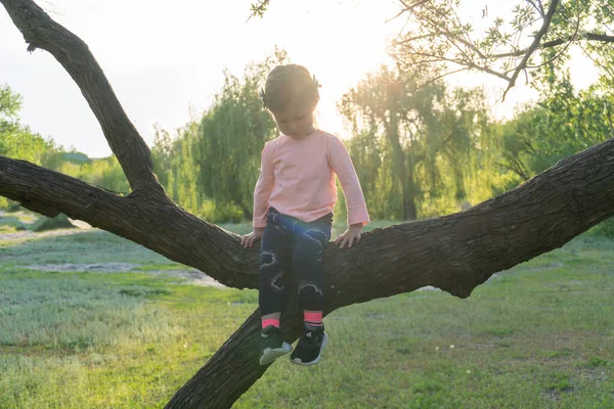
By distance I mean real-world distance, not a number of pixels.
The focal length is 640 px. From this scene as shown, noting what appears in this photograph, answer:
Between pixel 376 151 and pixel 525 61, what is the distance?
79.6ft

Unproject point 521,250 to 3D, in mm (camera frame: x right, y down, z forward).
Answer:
(1092, 232, 3252)

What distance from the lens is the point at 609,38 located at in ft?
22.0

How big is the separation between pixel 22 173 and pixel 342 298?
1.83 m

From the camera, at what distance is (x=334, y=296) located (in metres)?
3.38

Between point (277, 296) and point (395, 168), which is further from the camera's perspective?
point (395, 168)

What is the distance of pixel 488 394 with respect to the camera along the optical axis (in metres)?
6.78

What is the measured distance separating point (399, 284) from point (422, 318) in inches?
312

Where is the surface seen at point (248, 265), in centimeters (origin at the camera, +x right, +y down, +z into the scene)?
(-32, 33, 350)

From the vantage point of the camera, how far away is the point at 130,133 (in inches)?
144

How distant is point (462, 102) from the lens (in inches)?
1163

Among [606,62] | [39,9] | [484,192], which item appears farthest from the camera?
[484,192]

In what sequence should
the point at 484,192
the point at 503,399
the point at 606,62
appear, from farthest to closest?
1. the point at 484,192
2. the point at 606,62
3. the point at 503,399

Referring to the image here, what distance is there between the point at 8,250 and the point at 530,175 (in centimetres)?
2516

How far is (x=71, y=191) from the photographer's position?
342cm

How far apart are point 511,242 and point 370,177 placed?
26.3 metres

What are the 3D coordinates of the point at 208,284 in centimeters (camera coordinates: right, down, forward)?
(-255, 208, 1650)

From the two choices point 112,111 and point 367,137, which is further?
point 367,137

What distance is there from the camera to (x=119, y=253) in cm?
2412

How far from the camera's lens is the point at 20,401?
6.63 meters

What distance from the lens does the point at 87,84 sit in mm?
3605

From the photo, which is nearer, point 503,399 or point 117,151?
point 117,151

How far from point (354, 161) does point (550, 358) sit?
69.0 feet
